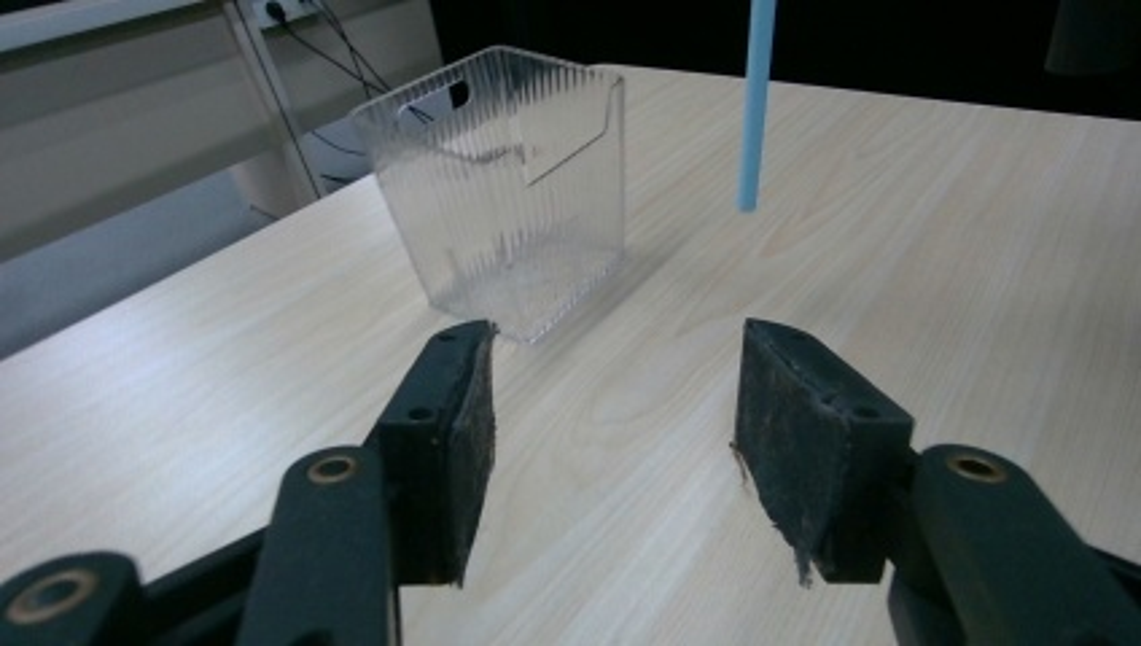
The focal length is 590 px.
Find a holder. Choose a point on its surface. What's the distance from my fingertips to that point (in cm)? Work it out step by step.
Where the fingertips would meet: pixel (620, 362), depth: about 11.4 cm
Holder: pixel (504, 184), depth: about 24.7 cm
Forward = object depth - fingertip depth = 24.7 - 11.4 = 13.3 cm
Right of the fingertips: about -3.7 cm
Down from the fingertips: about -6.6 cm
Total distance = sqrt(forward^2 + right^2 + down^2) = sqrt(13.3^2 + (-3.7)^2 + (-6.6)^2) = 15.3 cm
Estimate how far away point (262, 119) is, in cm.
138.5
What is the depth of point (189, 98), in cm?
124.8
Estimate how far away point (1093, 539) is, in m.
0.197
